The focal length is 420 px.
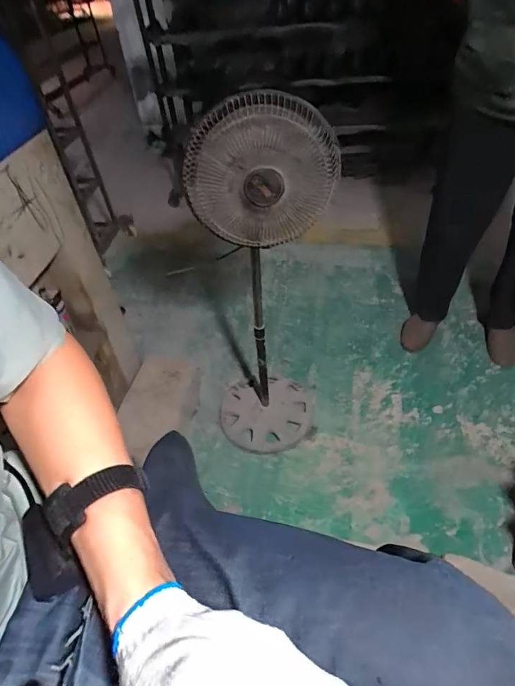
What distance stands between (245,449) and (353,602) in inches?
39.43

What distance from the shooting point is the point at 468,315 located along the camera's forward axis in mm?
1634

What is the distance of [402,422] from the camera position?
1.331 metres

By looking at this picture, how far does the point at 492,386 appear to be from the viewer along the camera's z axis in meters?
1.391

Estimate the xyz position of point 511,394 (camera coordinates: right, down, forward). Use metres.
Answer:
(0.824, 0.165, 1.360)

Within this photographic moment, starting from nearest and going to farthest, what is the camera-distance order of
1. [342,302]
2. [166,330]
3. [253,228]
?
1. [253,228]
2. [166,330]
3. [342,302]

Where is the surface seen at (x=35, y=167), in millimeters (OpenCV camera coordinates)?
(-463, -368, 868)

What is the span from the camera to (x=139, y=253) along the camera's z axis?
2.012m

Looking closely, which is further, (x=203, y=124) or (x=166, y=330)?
(x=166, y=330)

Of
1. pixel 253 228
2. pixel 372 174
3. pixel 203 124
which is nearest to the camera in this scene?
pixel 203 124

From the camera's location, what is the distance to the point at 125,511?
12.73 inches

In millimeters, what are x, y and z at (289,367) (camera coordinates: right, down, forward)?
(114, 86, 1490)

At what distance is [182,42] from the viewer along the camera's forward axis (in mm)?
1753

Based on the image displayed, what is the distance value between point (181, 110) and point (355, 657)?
2.168m

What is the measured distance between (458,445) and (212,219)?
3.348 feet

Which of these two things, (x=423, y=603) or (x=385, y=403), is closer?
(x=423, y=603)

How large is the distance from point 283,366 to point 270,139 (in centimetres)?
94.6

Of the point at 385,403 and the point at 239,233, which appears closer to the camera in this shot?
the point at 239,233

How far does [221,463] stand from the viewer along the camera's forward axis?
1.279 metres

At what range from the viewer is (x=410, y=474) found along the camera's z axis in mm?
1231

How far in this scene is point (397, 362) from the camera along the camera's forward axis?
59.44 inches

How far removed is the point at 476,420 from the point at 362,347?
1.469 ft

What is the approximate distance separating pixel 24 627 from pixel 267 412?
106.3 cm
